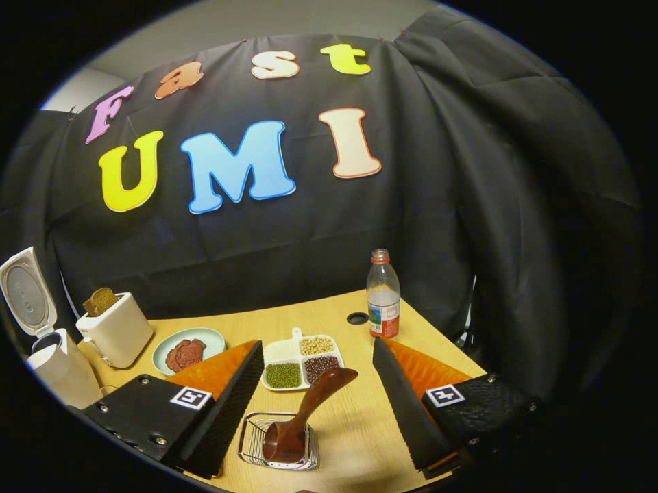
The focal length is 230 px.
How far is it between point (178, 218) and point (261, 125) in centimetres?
44.6

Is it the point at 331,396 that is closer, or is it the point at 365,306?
the point at 331,396

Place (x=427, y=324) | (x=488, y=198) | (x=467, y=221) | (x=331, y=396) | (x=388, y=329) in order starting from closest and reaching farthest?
(x=331, y=396) < (x=388, y=329) < (x=427, y=324) < (x=488, y=198) < (x=467, y=221)

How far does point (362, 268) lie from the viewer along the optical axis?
0.733 meters

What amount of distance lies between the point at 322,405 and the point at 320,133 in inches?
31.24

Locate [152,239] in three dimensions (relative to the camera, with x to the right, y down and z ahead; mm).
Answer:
(-632, -30, 606)

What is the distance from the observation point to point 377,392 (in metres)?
0.279

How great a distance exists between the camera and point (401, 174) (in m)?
0.681

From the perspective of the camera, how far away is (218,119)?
1.857ft

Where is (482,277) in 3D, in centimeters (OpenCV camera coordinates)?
(47.8, 10.6, 55.6)

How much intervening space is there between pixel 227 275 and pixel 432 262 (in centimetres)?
67.4

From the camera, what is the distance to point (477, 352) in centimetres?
55.3

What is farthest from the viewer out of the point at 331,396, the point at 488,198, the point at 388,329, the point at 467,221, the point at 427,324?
the point at 467,221

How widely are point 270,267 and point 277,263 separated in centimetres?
2.8

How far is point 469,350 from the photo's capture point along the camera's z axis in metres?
0.595

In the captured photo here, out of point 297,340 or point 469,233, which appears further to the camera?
point 469,233

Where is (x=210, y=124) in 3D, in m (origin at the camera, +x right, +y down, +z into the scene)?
(-0.397, -0.478, 0.565)

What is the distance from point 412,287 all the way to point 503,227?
0.381 m

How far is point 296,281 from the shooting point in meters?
0.710

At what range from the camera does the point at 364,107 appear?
63.1cm

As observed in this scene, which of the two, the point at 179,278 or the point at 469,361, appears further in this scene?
the point at 179,278

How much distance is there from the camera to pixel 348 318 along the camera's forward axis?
52.0 centimetres

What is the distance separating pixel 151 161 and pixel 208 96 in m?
0.349
